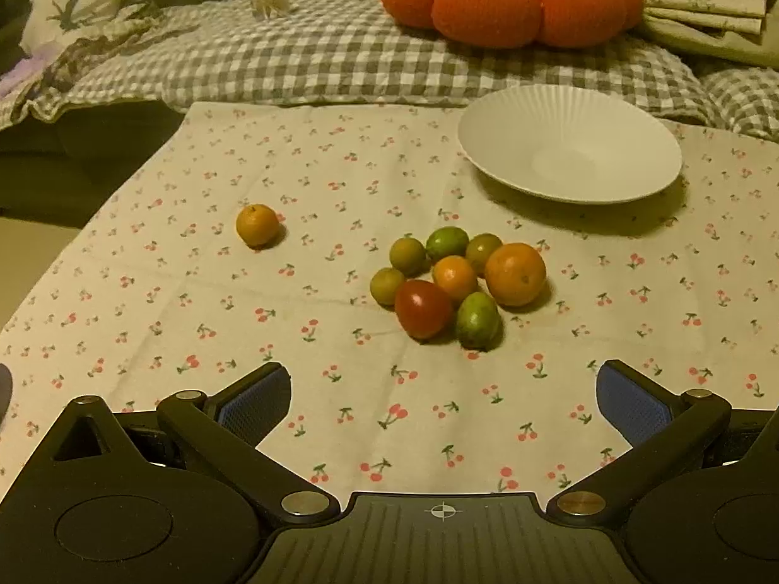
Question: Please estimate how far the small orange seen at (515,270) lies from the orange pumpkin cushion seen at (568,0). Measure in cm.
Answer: I'd say 35.5 cm.

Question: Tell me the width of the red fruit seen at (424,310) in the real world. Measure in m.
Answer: My estimate is 0.034 m.

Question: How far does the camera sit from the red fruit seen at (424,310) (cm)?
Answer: It's 28.9 cm away.

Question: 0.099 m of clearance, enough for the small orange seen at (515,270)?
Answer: Yes.

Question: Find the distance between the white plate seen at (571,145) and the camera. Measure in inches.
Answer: Around 18.3 in.

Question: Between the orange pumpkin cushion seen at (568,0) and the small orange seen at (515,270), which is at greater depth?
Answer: I think the orange pumpkin cushion.

